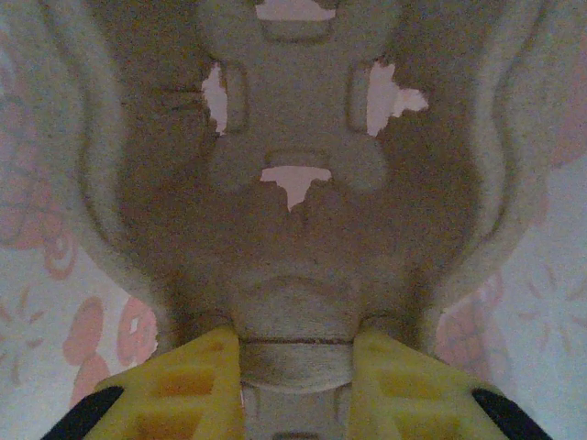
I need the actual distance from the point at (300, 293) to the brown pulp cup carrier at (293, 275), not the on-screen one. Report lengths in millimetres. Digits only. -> 4
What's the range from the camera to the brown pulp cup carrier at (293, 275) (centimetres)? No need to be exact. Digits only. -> 8
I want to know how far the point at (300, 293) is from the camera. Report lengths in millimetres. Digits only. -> 82
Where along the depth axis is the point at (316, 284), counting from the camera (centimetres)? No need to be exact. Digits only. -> 8
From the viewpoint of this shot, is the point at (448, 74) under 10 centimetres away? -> Yes
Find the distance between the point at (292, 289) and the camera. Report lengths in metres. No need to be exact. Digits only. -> 0.08
